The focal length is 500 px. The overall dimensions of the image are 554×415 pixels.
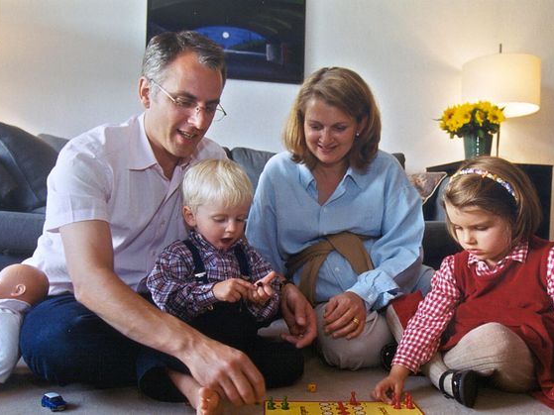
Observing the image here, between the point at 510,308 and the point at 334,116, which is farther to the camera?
the point at 334,116

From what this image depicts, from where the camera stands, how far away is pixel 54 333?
41.5 inches

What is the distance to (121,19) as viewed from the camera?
9.10ft

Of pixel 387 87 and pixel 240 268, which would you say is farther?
pixel 387 87

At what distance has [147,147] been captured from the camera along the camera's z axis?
1.23m

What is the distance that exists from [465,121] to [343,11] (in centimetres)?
100

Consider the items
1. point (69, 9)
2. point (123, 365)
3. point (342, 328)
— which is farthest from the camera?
point (69, 9)

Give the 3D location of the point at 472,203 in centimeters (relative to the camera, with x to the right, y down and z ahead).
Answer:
(43, -1, 109)

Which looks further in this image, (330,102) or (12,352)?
(330,102)

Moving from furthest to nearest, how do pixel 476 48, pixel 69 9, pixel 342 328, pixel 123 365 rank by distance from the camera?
1. pixel 476 48
2. pixel 69 9
3. pixel 342 328
4. pixel 123 365

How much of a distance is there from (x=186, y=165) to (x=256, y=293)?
464mm

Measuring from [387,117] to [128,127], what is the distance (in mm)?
2186

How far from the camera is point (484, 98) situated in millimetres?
2911

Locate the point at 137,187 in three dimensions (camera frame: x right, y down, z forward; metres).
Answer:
(-0.34, -0.05, 1.22)

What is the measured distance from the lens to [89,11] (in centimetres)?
274

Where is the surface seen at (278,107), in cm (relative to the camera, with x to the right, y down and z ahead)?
(1, -60, 299)

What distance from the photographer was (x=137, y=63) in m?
2.82

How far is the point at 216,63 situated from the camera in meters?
1.19

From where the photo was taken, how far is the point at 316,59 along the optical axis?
9.94ft

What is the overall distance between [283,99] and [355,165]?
61.5 inches

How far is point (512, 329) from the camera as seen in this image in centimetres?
113

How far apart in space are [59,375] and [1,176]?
1.16 metres

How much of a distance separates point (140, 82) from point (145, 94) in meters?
0.03
